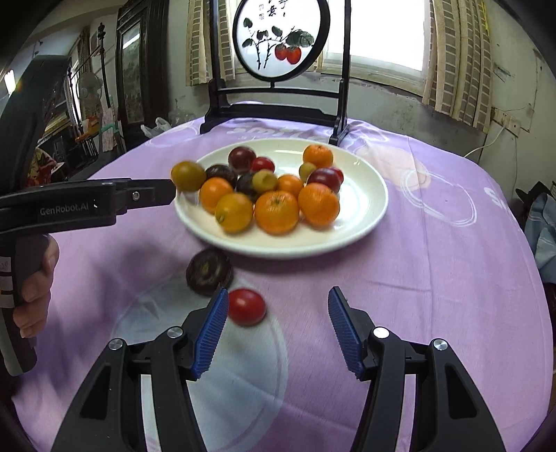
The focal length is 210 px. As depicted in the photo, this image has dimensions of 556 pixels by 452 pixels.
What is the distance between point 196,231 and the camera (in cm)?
17.5

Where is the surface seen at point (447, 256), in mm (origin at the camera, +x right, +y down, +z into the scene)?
(193, 22, 190)

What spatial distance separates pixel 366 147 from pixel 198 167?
1.075 feet

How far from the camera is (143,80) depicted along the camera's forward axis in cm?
94.7

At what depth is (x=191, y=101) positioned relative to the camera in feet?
3.934

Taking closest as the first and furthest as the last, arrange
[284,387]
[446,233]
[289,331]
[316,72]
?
1. [284,387]
2. [289,331]
3. [446,233]
4. [316,72]

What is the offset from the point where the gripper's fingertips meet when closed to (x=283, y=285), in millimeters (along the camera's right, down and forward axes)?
(2, 5, 50)

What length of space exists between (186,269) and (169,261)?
0.079ft

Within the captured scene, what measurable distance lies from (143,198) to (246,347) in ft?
0.403

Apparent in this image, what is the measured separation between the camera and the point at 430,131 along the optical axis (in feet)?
2.426

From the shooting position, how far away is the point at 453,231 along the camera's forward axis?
21.4cm

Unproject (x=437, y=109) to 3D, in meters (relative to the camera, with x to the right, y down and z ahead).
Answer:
(0.595, -0.479, 0.527)

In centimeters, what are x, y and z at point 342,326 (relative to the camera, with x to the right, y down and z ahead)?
(3.0, 4.2, 9.2)

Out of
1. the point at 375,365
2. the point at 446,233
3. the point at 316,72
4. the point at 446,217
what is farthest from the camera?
the point at 316,72

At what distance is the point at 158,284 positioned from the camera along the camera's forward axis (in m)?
0.177

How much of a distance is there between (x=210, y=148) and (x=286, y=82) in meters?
0.847

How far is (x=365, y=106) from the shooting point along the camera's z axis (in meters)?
0.833

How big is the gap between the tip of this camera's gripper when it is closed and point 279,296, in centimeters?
4.4

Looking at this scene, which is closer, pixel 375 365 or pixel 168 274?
pixel 375 365

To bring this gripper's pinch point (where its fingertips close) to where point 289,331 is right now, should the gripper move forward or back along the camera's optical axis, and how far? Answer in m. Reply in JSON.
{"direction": "forward", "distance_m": 0.020}

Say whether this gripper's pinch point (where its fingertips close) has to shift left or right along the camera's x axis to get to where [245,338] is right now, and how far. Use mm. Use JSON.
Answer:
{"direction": "left", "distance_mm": 26}

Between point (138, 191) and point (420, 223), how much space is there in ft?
0.956

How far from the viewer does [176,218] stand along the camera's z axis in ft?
0.788

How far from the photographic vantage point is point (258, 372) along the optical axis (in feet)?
0.415

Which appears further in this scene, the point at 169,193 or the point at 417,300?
the point at 417,300

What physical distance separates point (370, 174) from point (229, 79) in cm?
110.5

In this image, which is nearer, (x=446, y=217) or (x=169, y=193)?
(x=169, y=193)
